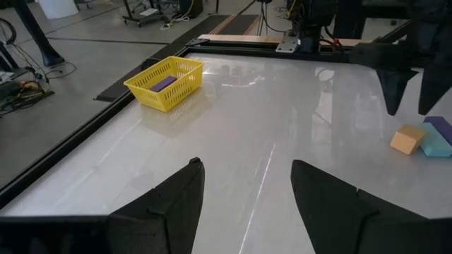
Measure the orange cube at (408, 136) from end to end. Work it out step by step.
Real size ≈ 4.4 cm
Edge pixels: (401, 152), (414, 125)
Apparent size = sqrt((414 - 401)^2 + (152 - 125)^2) = 30 px
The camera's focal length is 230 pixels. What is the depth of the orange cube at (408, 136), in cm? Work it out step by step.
Depth = focal length * real size / apparent size = 230 * 4.4 / 30 = 33.7 cm
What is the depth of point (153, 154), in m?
0.39
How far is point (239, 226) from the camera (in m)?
0.28
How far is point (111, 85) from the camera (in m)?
2.48
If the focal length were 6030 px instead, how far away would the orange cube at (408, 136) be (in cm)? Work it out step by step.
Depth = focal length * real size / apparent size = 6030 * 4.4 / 30 = 884.4 cm
